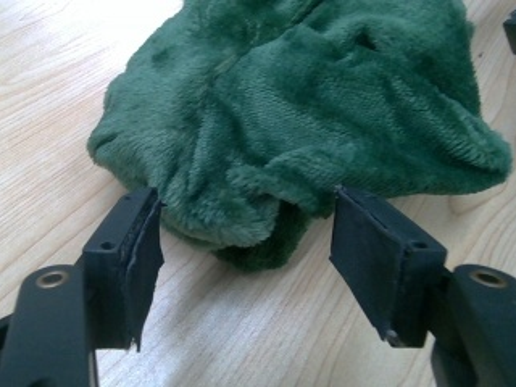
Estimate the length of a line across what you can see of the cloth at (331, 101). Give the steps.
Real size ≈ 14.0 cm
Edge pixels: (112, 171), (470, 58)
Apparent size = √((470 - 112)² + (171 - 58)²) = 375 px
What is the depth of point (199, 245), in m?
0.143
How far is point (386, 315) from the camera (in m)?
0.075
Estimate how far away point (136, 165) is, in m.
0.120
